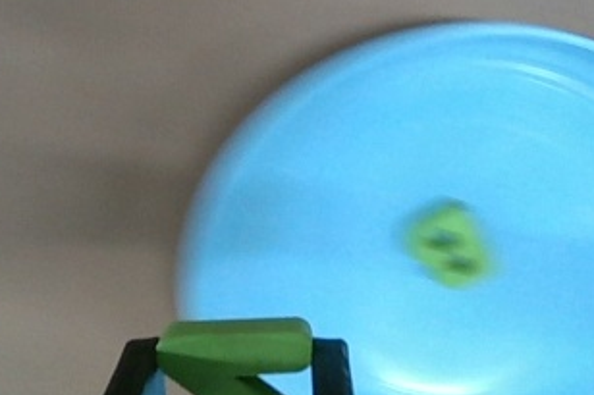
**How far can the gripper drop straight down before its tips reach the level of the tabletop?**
11.2 centimetres

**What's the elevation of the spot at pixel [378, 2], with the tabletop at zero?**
0.0 centimetres

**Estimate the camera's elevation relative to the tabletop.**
24.9 centimetres

